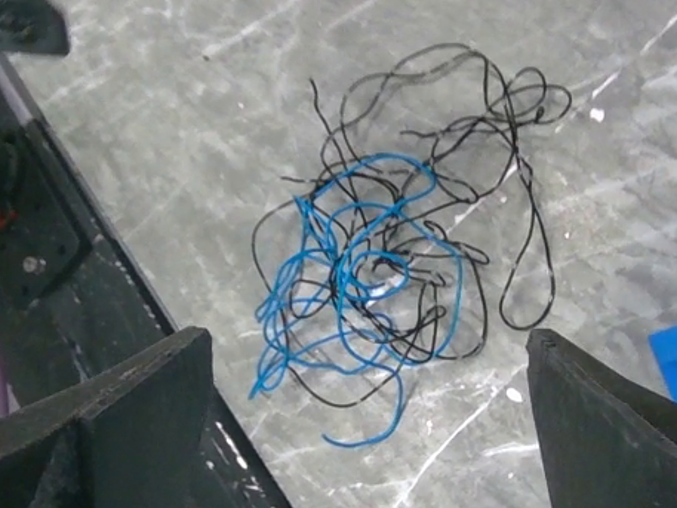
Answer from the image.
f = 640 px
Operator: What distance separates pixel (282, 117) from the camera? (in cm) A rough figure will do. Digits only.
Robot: 38
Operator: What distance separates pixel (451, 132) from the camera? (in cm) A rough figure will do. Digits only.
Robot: 34
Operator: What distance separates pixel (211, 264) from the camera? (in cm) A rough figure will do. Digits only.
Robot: 39
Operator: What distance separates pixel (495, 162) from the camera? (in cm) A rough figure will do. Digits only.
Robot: 32
